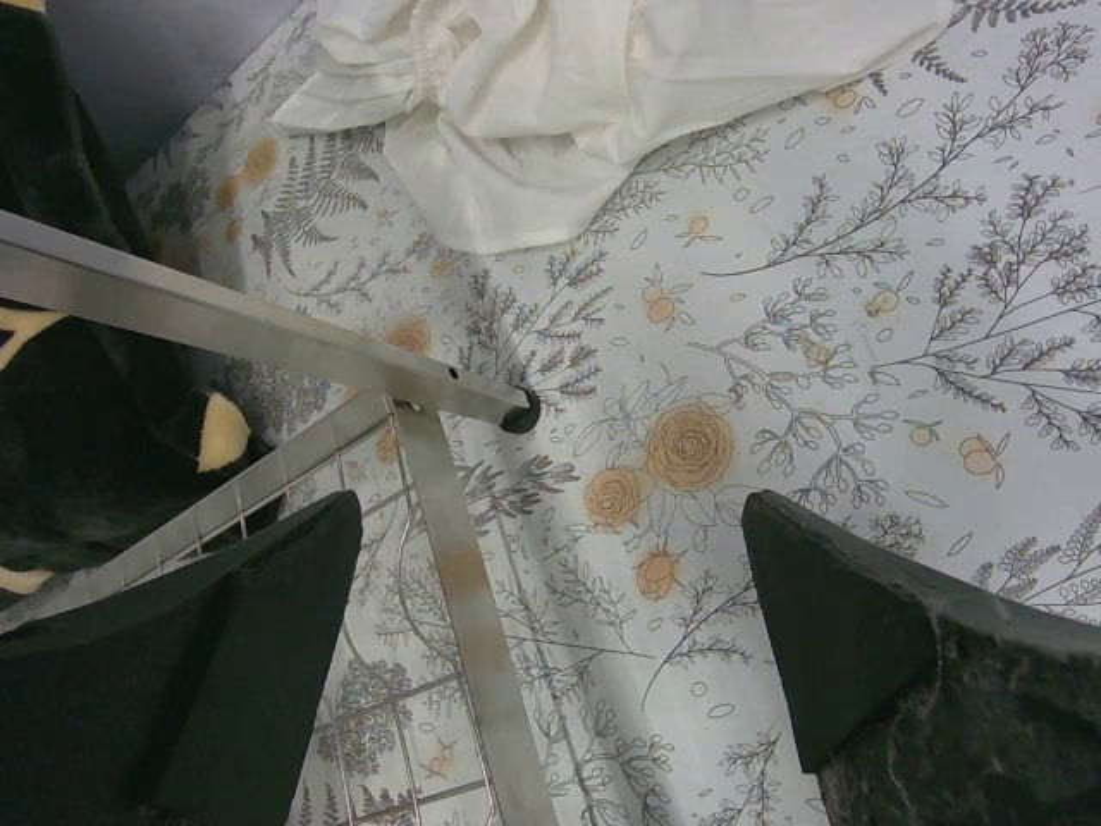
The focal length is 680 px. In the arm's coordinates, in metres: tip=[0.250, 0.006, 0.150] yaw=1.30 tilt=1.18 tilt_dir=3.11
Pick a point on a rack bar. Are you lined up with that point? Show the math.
Rack bar: pixel (55, 271)
Spot straight below the gripper: (743, 540)
Error right in the image ≈ -0.100 m
Error up in the image ≈ 0.055 m
Image right, in the arm's axes = (cos(yaw), sin(yaw)) = (cos(1.30), sin(1.30)) = (0.267, 0.964)
Image up, in the arm's axes = (-sin(yaw), cos(yaw)) = (-0.964, 0.267)
Move = error right * image right + error up * image up = -0.100 * (0.267, 0.964) + 0.055 * (-0.964, 0.267) = (-0.080, -0.082) m
New position = tip + move = (0.250, 0.006) + (-0.080, -0.082) = (0.170, -0.076) m
Distance to move = sqrt((-0.080)^2 + (-0.082)^2) = 0.115 m
Lined up (within 0.02 m)? 0.115 >= 0.02, so no
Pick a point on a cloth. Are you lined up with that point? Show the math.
Cloth: pixel (522, 107)
Spot straight below the gripper: (743, 540)
Error right in the image ≈ -0.084 m
Error up in the image ≈ 0.212 m
Image right, in the arm's axes = (cos(yaw), sin(yaw)) = (cos(1.30), sin(1.30)) = (0.267, 0.964)
Image up, in the arm's axes = (-sin(yaw), cos(yaw)) = (-0.964, 0.267)
Move = error right * image right + error up * image up = -0.084 * (0.267, 0.964) + 0.212 * (-0.964, 0.267) = (-0.227, -0.024) m
New position = tip + move = (0.250, 0.006) + (-0.227, -0.024) = (0.023, -0.018) m
Distance to move = sqrt((-0.227)^2 + (-0.024)^2) = 0.228 m
Lined up (within 0.02 m)? 0.228 >= 0.02, so no
